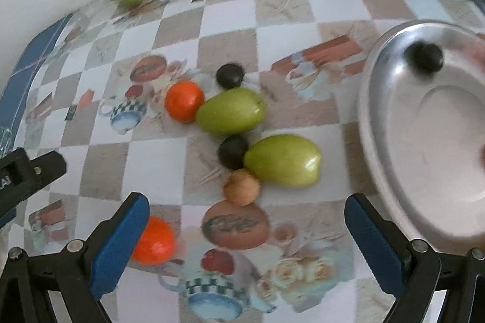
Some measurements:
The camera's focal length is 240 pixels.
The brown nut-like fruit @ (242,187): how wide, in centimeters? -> I'd estimate 2.5 centimeters.
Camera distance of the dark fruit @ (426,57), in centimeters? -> About 17.7 centimeters.
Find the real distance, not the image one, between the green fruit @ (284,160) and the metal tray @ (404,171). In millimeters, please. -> Close to 100 millimeters.
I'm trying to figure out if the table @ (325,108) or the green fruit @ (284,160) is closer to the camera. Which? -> The green fruit is nearer the lens.
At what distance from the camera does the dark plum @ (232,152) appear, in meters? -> The depth is 0.178 meters.
